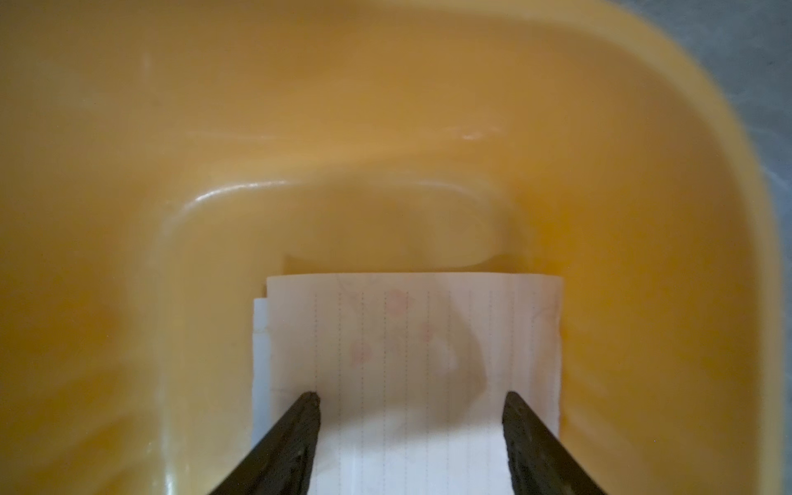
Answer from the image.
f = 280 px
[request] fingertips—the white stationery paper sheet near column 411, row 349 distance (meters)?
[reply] Roughly 0.018 m
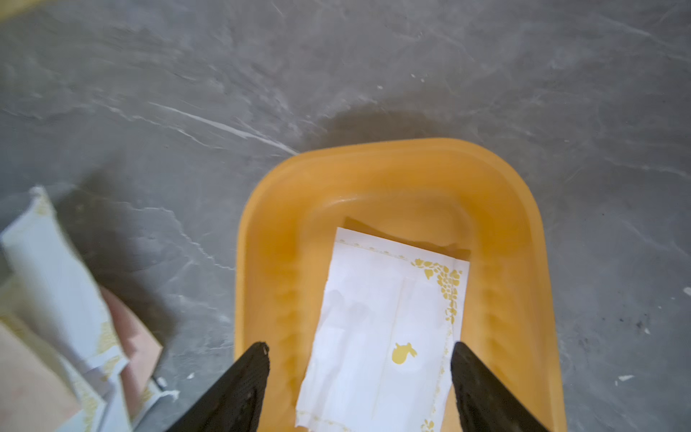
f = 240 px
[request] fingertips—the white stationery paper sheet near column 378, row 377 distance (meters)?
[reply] Roughly 0.103 m
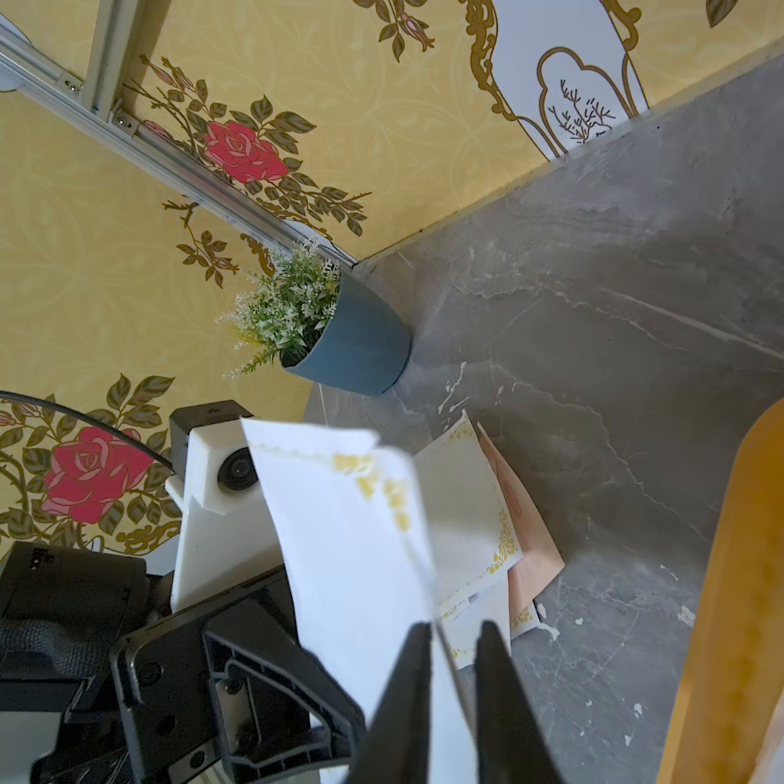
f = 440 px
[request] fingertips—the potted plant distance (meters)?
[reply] Roughly 0.436 m
